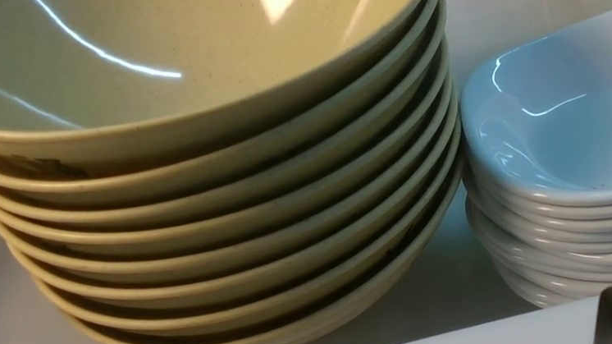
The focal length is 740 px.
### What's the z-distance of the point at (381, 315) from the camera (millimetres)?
That's 391 mm.

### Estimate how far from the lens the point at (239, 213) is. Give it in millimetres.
Depth: 274 mm.

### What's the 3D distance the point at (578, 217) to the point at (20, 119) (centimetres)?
That's roughly 24.7 cm.

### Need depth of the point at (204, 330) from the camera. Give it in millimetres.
Maybe 315 mm.

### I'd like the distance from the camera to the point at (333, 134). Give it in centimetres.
Somewhere near 27.7 cm.

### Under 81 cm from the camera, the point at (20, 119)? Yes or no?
Yes.

